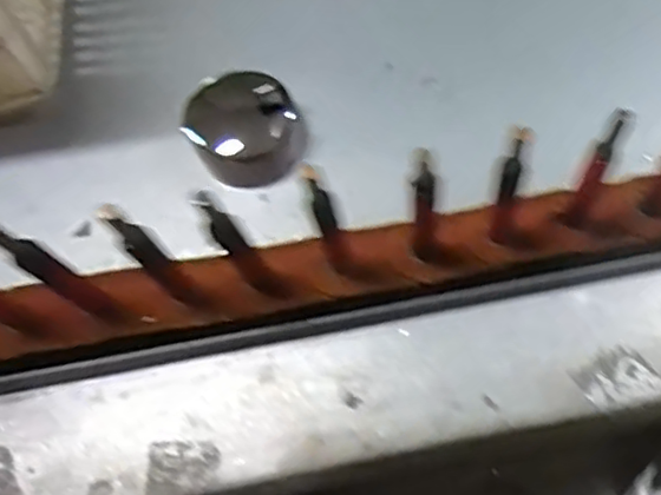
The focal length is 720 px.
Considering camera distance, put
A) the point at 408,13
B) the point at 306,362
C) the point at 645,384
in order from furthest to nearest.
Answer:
the point at 408,13
the point at 306,362
the point at 645,384

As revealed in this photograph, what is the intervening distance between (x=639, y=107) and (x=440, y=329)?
272 mm

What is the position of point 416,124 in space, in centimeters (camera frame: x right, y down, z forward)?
(7.1, -9.9, 57.0)

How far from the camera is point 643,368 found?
43.9 cm

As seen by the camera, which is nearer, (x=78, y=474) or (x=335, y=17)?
(x=78, y=474)

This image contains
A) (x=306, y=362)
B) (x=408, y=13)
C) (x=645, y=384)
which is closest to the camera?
(x=645, y=384)

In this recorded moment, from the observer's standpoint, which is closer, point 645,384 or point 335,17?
point 645,384

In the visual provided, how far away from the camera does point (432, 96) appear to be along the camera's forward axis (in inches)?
22.26

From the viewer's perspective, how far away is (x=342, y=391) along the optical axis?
1.515 feet

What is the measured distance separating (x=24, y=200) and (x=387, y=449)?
32.6 cm

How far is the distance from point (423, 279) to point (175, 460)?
0.626 feet

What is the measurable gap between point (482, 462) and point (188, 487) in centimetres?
25.0

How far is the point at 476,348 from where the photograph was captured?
1.544 ft

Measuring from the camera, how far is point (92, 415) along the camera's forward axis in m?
0.489

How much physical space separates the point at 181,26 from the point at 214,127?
0.142 metres

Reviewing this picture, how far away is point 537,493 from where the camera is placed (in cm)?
60.0

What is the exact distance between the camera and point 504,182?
1.277 ft

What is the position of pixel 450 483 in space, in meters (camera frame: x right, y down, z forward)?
(0.103, 0.197, 0.596)

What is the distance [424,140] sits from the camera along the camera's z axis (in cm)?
57.9

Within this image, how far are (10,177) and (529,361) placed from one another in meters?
0.400

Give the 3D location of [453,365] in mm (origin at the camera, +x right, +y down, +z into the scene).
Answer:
(84, 79, 473)

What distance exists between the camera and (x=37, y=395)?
500mm
